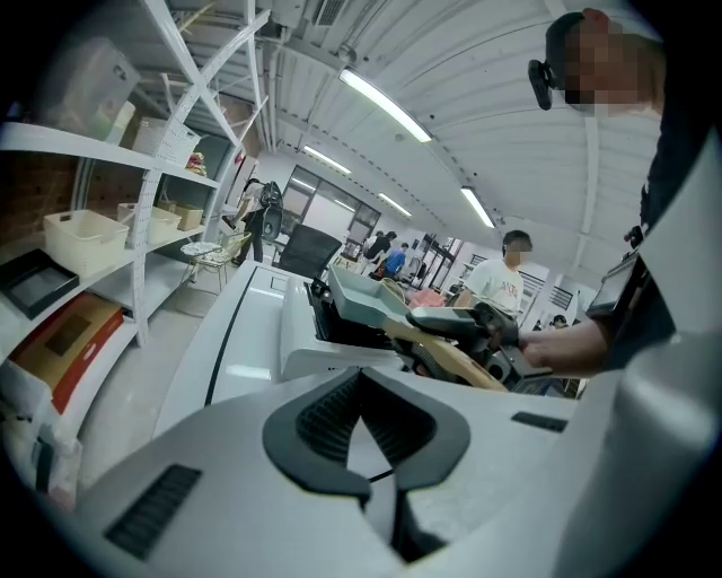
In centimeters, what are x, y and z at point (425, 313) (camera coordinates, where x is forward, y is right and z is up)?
(17.6, 7.2, -2.8)

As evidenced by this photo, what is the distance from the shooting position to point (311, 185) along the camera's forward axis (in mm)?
4223

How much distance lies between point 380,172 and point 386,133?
1.36 metres

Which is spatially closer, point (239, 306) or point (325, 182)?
point (239, 306)

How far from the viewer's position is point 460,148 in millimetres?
1699

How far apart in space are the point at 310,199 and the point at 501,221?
14.667 feet

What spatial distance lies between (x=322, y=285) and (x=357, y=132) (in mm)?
3296

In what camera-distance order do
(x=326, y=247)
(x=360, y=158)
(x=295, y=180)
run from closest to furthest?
1. (x=326, y=247)
2. (x=360, y=158)
3. (x=295, y=180)

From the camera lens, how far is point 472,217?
3.35 m

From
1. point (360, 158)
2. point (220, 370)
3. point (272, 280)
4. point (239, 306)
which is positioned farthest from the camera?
point (360, 158)

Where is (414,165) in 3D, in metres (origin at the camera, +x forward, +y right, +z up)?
(2.640, 1.011, 2.231)

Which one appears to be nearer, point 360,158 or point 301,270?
point 301,270

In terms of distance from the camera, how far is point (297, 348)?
0.587ft

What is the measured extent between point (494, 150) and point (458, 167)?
69.6 centimetres

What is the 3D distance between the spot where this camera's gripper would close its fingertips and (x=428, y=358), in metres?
0.09

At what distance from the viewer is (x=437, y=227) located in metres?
4.33

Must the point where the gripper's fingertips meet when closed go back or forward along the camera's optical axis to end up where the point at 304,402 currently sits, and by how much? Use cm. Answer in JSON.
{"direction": "back", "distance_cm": 4.0}

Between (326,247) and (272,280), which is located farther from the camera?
(326,247)

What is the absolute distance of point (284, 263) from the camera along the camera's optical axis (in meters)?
1.51

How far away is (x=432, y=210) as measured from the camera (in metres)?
4.17

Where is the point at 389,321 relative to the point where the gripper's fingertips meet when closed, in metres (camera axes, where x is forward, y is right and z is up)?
(0.095, 0.030, 0.012)

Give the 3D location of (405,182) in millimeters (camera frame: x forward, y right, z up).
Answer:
(3420, 1047, 2375)

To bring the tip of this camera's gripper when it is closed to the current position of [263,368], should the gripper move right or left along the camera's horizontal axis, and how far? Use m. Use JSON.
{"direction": "left", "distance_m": 0.145}

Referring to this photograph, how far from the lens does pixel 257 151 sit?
10.425 ft

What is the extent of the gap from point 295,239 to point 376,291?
1203mm

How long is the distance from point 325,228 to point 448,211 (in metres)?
3.29

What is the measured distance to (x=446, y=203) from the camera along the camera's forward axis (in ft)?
11.27
